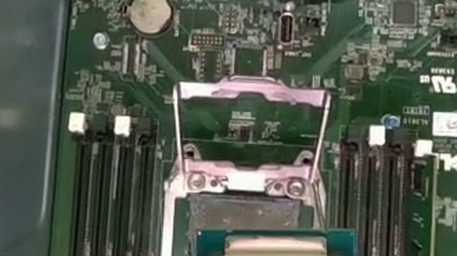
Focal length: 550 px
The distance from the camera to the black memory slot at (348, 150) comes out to 10.2 inches.
